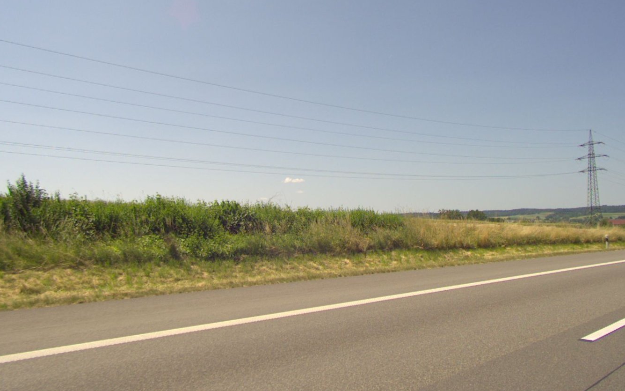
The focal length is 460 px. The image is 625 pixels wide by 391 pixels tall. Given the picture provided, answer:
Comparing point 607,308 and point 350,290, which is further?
point 350,290

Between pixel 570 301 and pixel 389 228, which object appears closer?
pixel 570 301

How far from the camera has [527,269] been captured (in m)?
17.1

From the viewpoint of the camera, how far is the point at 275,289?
11015mm

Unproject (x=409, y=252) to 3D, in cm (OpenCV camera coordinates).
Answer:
(452, 257, 2207)

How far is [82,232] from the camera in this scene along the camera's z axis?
43.3 ft

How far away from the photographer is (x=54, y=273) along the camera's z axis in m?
11.3

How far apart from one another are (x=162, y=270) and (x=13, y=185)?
16.6 ft

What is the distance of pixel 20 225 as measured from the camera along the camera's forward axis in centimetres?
1253

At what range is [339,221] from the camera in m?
22.1

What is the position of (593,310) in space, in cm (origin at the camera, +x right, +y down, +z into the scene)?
(501, 198, 855)

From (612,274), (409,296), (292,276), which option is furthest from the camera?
(612,274)

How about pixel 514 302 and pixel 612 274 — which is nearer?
pixel 514 302

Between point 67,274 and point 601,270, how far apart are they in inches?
675

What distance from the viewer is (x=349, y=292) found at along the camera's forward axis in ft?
35.0

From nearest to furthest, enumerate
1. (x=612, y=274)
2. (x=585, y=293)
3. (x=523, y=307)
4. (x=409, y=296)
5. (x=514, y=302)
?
1. (x=523, y=307)
2. (x=514, y=302)
3. (x=409, y=296)
4. (x=585, y=293)
5. (x=612, y=274)

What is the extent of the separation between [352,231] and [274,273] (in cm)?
624

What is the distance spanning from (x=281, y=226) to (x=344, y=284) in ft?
19.0

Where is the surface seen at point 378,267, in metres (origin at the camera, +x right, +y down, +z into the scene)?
(2.36, 2.50, 16.78)

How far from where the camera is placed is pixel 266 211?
1957 cm

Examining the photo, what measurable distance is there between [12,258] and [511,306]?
11512mm

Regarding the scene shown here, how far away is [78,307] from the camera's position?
8.30 m

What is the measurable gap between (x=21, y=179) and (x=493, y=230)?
26.1 metres
